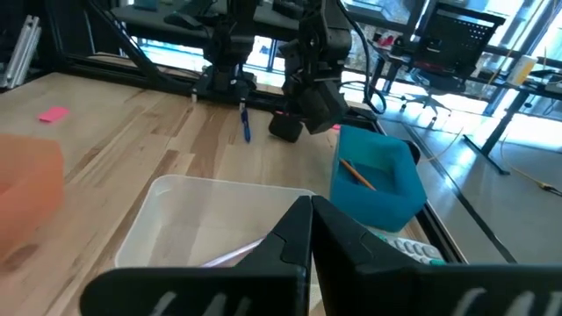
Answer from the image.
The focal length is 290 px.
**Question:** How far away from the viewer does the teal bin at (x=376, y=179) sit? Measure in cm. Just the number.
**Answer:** 51.3

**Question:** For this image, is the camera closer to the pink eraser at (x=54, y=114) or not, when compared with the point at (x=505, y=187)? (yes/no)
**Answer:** yes

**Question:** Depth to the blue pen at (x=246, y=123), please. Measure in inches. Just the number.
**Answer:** 23.1

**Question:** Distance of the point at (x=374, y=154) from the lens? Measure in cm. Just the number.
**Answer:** 55.6

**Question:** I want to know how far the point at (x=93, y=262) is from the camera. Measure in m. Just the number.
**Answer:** 0.282

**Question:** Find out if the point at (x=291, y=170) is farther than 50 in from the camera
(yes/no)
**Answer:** no

